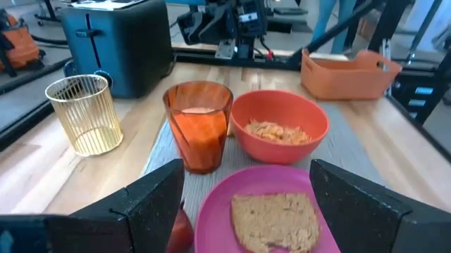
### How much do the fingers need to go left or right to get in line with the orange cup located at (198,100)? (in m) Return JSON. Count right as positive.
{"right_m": -0.054}

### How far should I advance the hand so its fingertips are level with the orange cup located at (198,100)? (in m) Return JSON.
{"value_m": 0.237}

